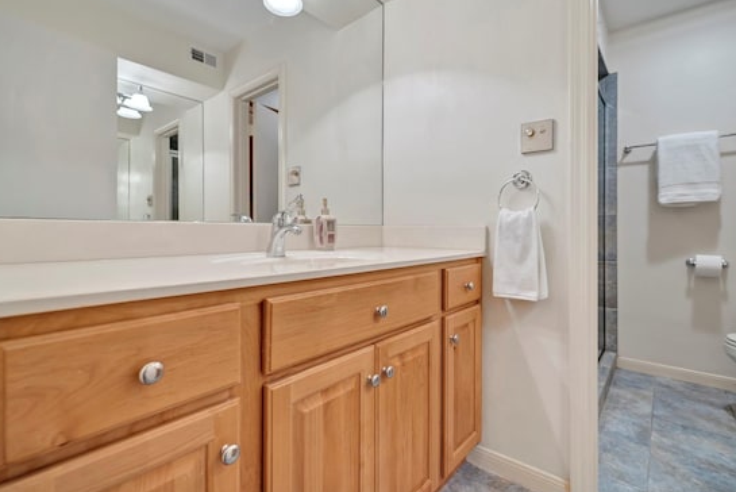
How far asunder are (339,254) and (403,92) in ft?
2.79

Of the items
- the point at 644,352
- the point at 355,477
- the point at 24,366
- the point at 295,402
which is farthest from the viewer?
the point at 644,352

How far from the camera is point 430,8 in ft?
4.88

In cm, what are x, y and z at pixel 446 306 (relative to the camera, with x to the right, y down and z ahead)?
(26, 20, 114)

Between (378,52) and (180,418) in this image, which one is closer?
(180,418)

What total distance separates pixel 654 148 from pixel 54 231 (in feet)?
9.52

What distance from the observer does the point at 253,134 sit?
1325mm

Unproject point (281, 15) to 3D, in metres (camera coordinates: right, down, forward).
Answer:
(-0.33, -0.90, 1.35)

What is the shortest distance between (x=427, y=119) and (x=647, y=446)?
1.71 meters

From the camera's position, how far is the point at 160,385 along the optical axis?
53 centimetres

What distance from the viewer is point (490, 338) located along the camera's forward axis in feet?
4.41

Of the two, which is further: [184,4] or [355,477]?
[184,4]

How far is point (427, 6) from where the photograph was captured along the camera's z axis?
4.90ft

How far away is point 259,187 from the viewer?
1.34m

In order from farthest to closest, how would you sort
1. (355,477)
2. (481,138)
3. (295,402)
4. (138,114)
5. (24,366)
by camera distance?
1. (481,138)
2. (138,114)
3. (355,477)
4. (295,402)
5. (24,366)

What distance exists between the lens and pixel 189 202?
3.77ft

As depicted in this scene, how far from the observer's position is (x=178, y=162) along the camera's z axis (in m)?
1.13

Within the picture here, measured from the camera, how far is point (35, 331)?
1.44ft

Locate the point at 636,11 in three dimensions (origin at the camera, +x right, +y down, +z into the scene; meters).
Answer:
(1.68, -1.47, 2.00)

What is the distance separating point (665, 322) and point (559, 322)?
153cm

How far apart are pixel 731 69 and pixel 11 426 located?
3.10 metres

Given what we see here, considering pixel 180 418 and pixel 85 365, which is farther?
pixel 180 418

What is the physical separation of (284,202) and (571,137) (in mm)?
1067
